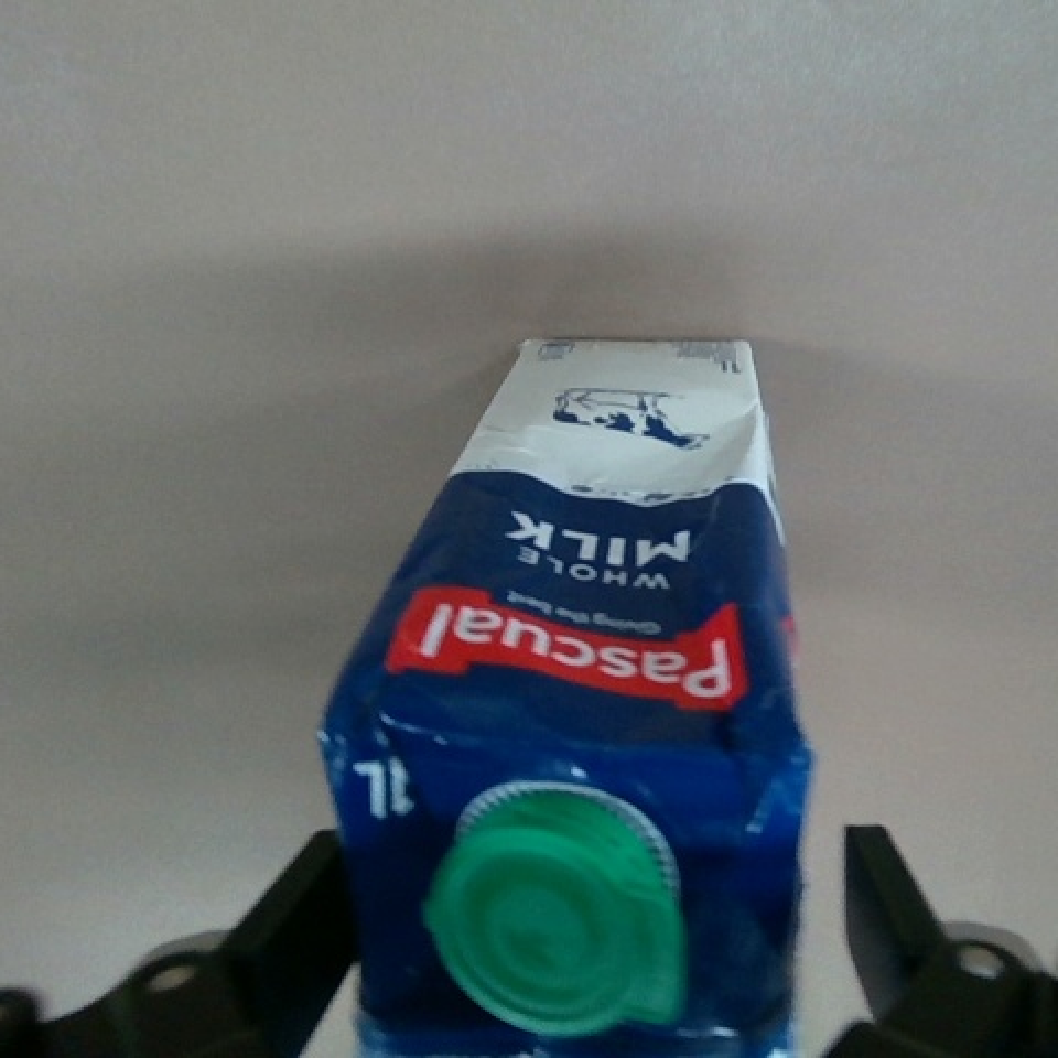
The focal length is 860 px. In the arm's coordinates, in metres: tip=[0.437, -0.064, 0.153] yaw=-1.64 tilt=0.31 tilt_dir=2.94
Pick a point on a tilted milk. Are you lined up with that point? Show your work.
Tilted milk: pixel (585, 748)
Spot straight below the gripper: (641, 518)
Error right in the image ≈ 0.002 m
Error up in the image ≈ 0.047 m (measured parallel to the ground, though from here the point appears below the landing spot)
Image right, in the arm's axes = (cos(yaw), sin(yaw)) = (cos(-1.64), sin(-1.64)) = (-0.069, -0.998)
Image up, in the arm's axes = (-sin(yaw), cos(yaw)) = (0.998, -0.069)
Move = error right × image right + error up × image up = 0.002 × (-0.069, -0.998) + 0.047 × (0.998, -0.069) = (0.047, -0.005) m
Target = tip + move = (0.437, -0.064) + (0.047, -0.005) = (0.484, -0.069) m
Length of the move = √(0.047² + (-0.005)²) = 0.047 m
Lined up (within 0.02 m)? 0.047 ≥ 0.02, so no
